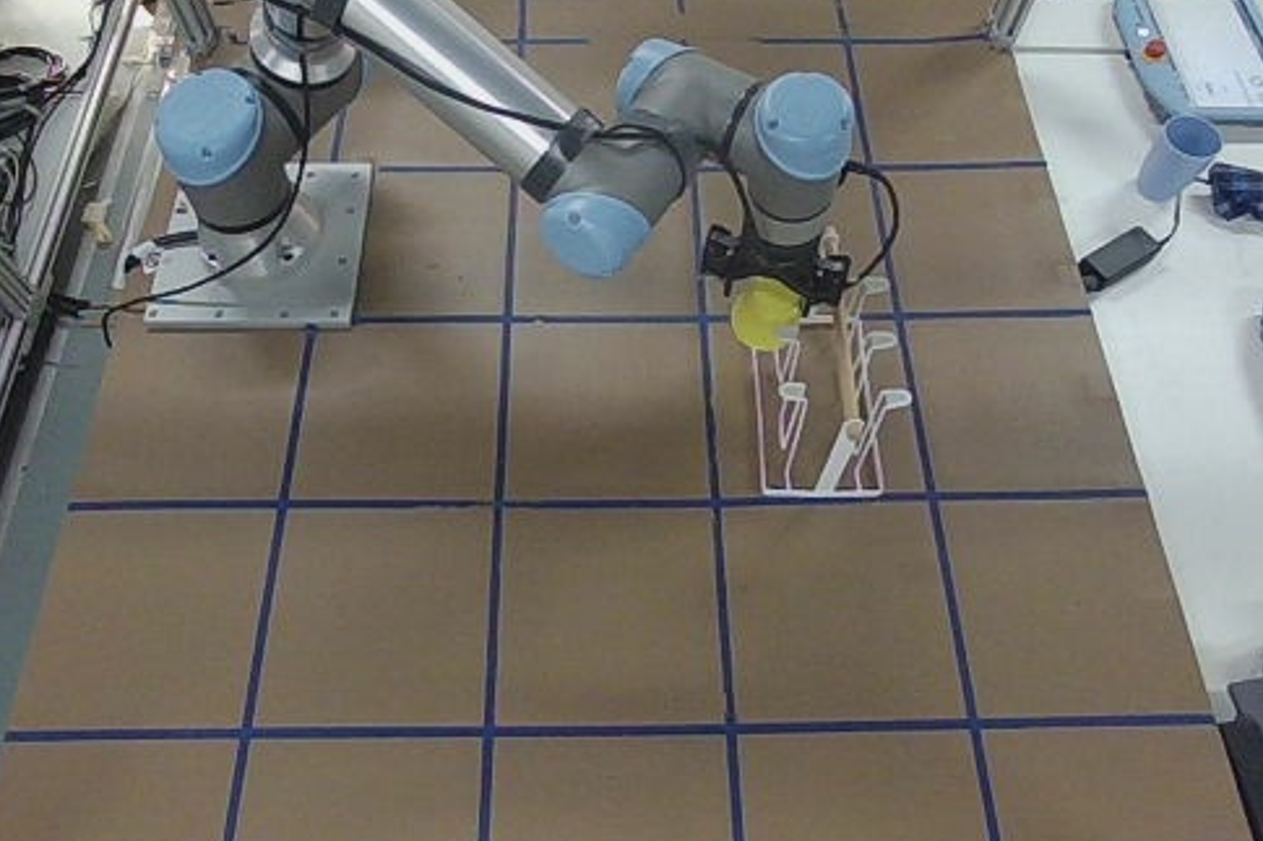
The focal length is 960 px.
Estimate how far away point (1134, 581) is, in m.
1.011
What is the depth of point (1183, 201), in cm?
135.6
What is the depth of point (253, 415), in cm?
111.9
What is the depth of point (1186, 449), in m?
1.172
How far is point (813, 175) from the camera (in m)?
0.754
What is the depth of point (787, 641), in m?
0.986
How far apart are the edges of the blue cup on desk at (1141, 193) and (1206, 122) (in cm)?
12.1
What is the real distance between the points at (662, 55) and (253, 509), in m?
0.657
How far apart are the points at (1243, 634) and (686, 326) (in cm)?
70.5
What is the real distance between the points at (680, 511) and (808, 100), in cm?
49.1
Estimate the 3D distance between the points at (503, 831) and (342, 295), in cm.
63.8
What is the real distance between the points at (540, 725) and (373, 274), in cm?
58.7
